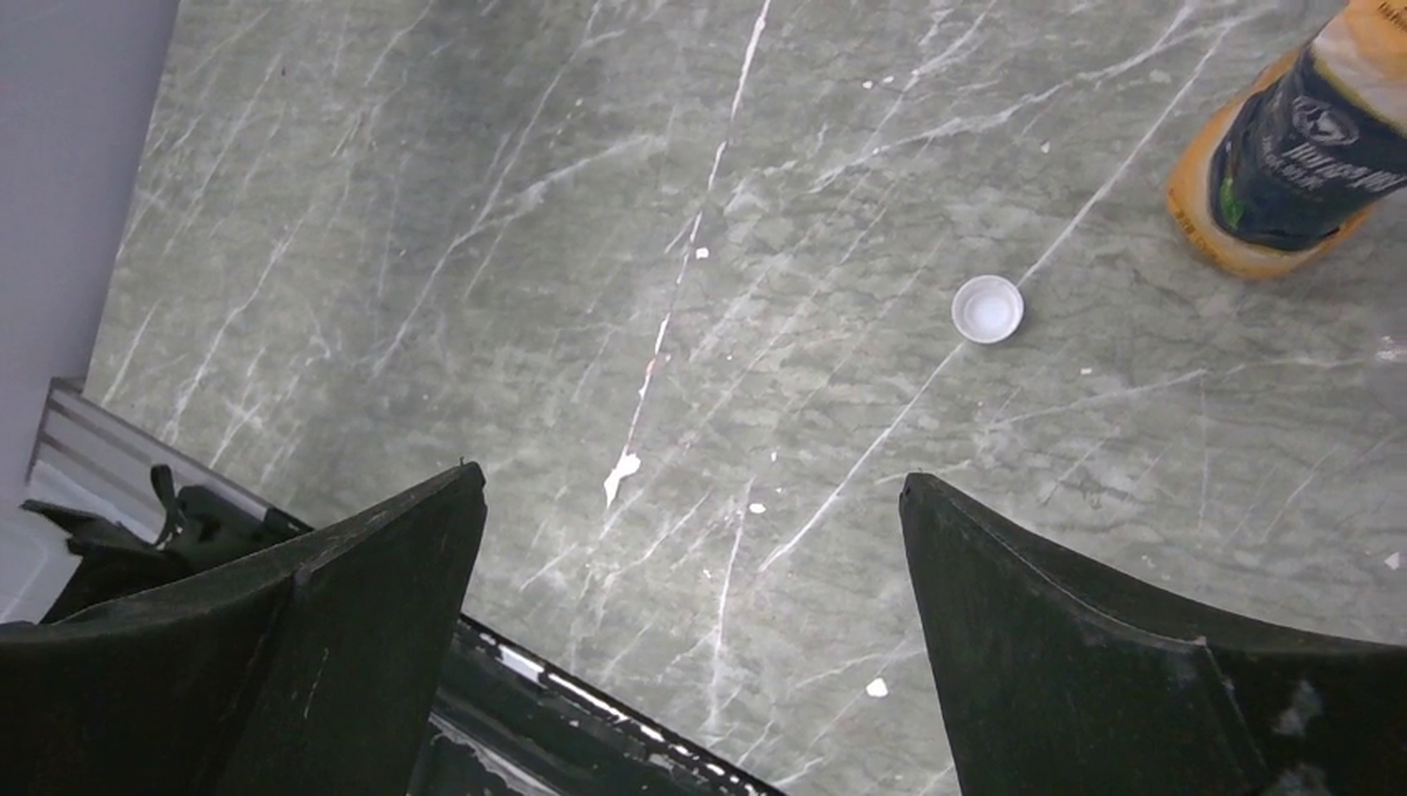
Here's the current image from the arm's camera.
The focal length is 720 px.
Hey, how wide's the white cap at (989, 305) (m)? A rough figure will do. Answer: Looks like 0.03 m.
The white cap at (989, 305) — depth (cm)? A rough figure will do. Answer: The depth is 34 cm.
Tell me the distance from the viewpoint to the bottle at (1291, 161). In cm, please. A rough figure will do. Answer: Close to 20 cm.
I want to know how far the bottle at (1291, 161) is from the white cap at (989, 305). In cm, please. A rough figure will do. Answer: Best guess: 14 cm.
